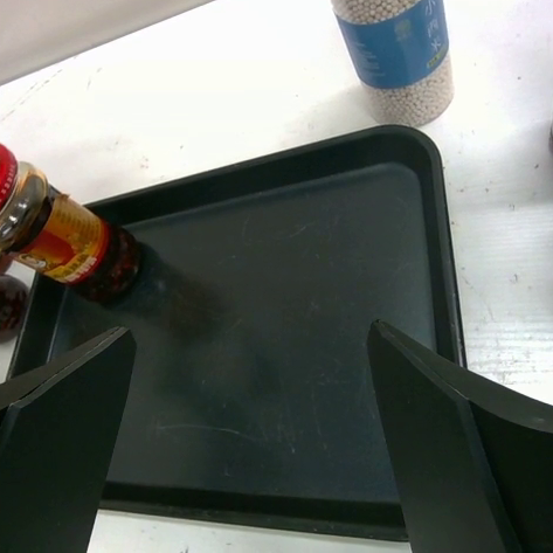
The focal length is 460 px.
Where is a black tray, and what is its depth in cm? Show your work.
Position in the image: (280, 251)
Endpoints: (220, 520), (259, 160)
Size in pixels = √((259 − 220)² + (520 − 160)²) = 362 px
Physical size ≈ 23.7 cm
Depth = focal length × physical size ÷ size in pixels = 460 × 23.7 ÷ 362 = 30.1 cm
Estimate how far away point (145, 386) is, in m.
0.331
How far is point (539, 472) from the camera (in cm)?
5.6
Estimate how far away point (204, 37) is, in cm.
48.0
